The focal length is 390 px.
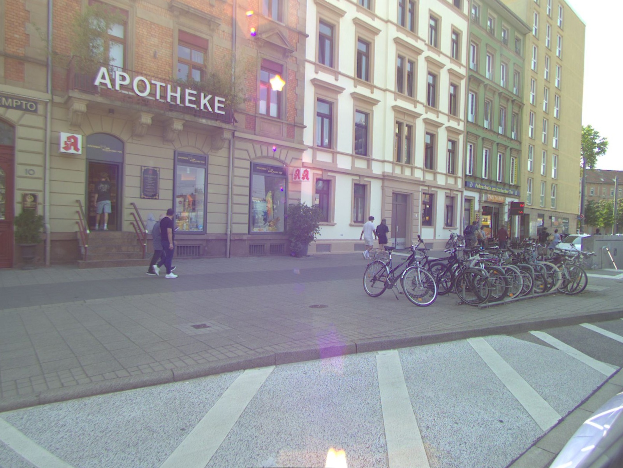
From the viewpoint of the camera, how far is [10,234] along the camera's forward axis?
10.0 meters

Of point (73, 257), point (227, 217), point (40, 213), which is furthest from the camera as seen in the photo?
point (227, 217)

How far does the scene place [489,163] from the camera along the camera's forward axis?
2890cm

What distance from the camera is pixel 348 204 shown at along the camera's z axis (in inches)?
738

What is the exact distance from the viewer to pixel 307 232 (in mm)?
15672

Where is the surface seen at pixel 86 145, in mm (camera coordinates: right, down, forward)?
(-6701, -2540, 11095)

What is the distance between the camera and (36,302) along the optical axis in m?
6.14

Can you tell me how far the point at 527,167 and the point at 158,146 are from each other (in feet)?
99.4

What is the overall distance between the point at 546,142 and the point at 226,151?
32122 millimetres

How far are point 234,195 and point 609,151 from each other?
201ft

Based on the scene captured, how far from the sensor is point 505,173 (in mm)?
30439

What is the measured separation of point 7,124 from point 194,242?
6187 mm

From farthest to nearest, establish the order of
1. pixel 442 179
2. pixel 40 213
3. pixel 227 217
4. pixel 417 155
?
pixel 442 179, pixel 417 155, pixel 227 217, pixel 40 213

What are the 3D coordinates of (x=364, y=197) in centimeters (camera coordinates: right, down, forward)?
(267, -181, 1980)

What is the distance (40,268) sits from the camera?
9.81 meters

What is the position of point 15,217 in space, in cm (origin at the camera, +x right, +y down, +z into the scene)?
(-771, -40, 960)

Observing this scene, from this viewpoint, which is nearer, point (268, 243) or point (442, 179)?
point (268, 243)

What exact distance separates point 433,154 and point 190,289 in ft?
66.5

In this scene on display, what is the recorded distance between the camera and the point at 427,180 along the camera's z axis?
22.8 meters

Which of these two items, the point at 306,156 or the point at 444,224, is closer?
the point at 306,156

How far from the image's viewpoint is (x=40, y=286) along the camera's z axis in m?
7.34

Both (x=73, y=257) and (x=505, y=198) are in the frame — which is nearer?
(x=73, y=257)

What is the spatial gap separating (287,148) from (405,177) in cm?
804
